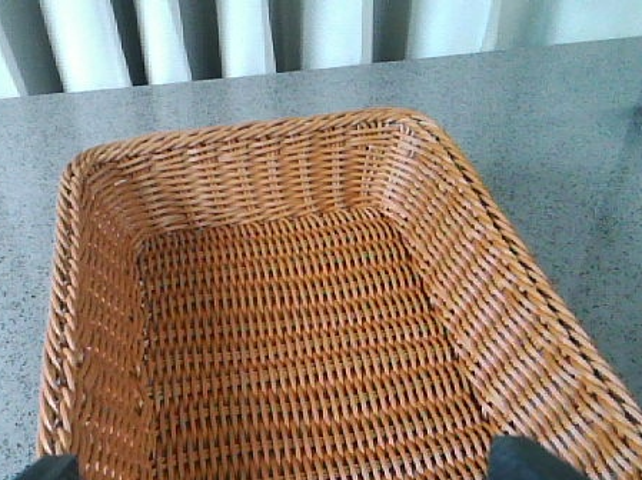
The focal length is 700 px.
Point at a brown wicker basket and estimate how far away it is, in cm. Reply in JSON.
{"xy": [305, 317], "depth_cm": 40.5}
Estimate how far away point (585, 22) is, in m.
0.702
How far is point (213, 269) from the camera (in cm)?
43.9
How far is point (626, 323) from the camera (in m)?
0.414
